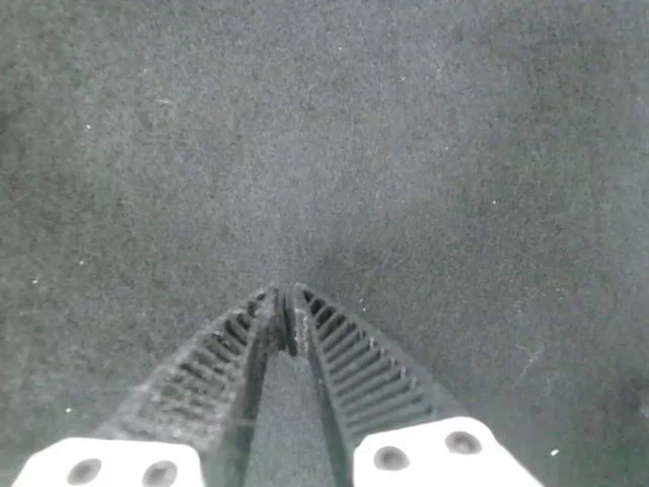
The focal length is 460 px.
Find out if the spot at <490, 212> is farther than 9 cm from the camera
(A) No (B) Yes
B
Find out if the spot at <595, 68> is farther than 10 cm from the camera
(A) Yes (B) No
A
Find out if the spot at <471, 22> is farther than 11 cm from the camera
(A) No (B) Yes
B
Find out if the spot at <255, 147> is farther than 20 cm from the camera
(A) No (B) Yes
A
Find out if the spot at <385, 158> is farther than 30 cm from the camera
(A) Yes (B) No
B
Find out if the spot at <346, 70> is farther than 20 cm from the camera
(A) No (B) Yes
A
